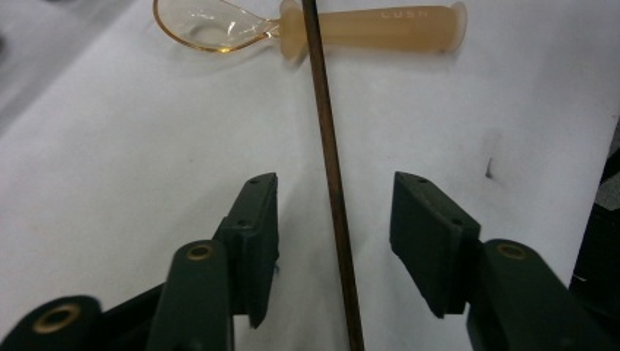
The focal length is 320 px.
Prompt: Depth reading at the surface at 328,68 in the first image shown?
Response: Looking through the camera, the surface at 328,68 in the first image shown is about 14.3cm away.

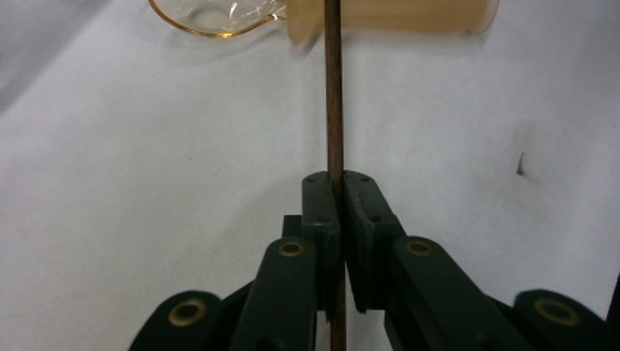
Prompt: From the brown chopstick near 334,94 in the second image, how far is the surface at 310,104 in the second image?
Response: The distance of the brown chopstick near 334,94 in the second image from the surface at 310,104 in the second image is about 2.9cm.

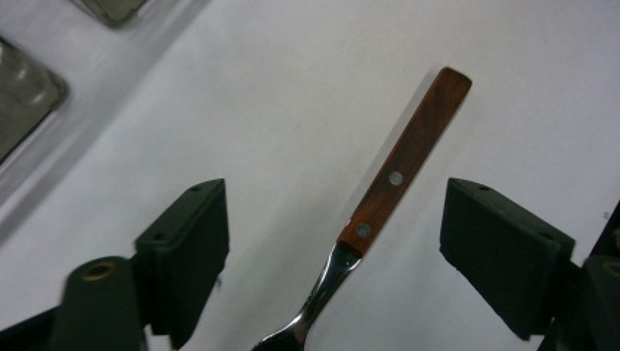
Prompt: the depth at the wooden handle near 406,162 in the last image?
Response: The wooden handle near 406,162 in the last image has a depth from the camera of 14.1cm.

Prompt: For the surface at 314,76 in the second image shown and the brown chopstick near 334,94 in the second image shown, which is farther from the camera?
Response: Between the surface at 314,76 in the second image shown and the brown chopstick near 334,94 in the second image shown, the more distant from the lens is the surface at 314,76 in the second image shown.

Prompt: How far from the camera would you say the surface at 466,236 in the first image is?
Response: The surface at 466,236 in the first image is at a depth of 6.8cm.

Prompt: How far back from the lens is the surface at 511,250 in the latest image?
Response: The range from the camera to the surface at 511,250 in the latest image is 7.3cm.

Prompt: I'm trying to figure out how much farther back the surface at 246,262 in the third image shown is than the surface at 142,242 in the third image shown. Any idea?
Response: Subtracting the depth of the surface at 142,242 in the third image shown from that of the surface at 246,262 in the third image shown gives 7.6cm.

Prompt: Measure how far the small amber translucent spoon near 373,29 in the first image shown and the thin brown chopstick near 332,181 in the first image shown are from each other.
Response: A straight line from the small amber translucent spoon near 373,29 in the first image shown to the thin brown chopstick near 332,181 in the first image shown would be 6.8cm long.

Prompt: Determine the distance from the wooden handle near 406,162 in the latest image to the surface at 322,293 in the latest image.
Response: The straight-line distance between the wooden handle near 406,162 in the latest image and the surface at 322,293 in the latest image is 6.8cm.

